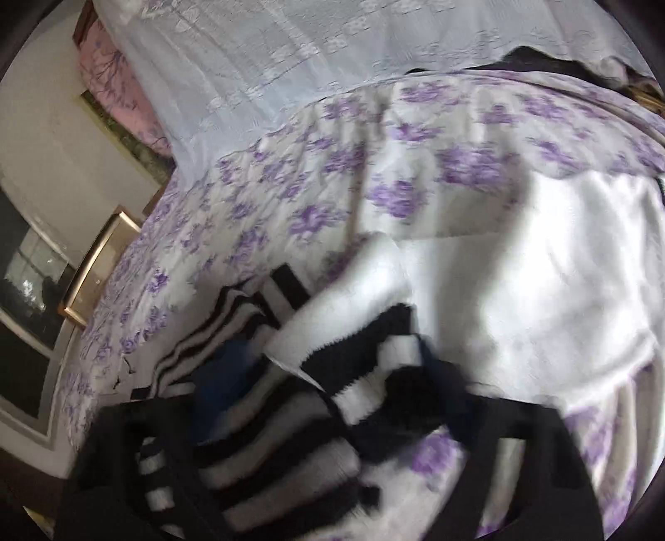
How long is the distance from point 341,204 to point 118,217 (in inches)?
55.15

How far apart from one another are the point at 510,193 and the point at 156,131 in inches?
53.56

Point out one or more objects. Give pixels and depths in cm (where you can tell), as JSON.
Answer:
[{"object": "large white cloth", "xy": [520, 291], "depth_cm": 9.4}, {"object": "bunched black-and-white striped sock", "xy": [374, 362]}]

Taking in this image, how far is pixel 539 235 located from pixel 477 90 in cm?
24.7

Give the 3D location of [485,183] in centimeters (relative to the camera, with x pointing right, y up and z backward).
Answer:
(12.0, 6.8, -16.1)

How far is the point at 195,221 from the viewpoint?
1.288 ft

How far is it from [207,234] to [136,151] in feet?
4.33

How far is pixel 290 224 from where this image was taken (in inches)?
9.37

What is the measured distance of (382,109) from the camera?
0.28 meters

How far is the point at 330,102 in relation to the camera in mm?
388

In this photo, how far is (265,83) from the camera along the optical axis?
45.0 centimetres

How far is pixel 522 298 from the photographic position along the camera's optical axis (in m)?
0.09

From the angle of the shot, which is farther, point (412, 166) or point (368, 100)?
point (368, 100)

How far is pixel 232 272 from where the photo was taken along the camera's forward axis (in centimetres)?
24.2

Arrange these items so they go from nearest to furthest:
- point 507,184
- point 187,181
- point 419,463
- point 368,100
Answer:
point 419,463
point 507,184
point 368,100
point 187,181

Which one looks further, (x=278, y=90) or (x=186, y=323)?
(x=278, y=90)

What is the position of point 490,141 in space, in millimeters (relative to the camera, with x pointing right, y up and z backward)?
(146, 119, -175)

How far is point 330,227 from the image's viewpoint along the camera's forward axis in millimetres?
205
